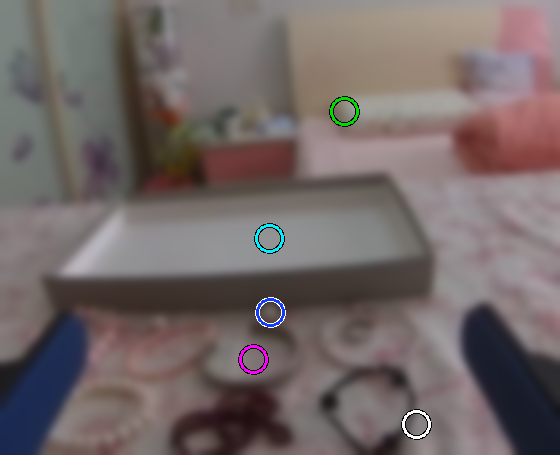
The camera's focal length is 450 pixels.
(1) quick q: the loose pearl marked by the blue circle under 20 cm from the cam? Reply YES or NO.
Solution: NO
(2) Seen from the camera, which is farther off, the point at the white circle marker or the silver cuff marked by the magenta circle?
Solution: The silver cuff marked by the magenta circle is further.
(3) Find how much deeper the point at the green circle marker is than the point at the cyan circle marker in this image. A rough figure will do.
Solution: Depth difference is 159 cm.
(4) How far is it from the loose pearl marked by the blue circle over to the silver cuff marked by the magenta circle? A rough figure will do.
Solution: Around 5 cm.
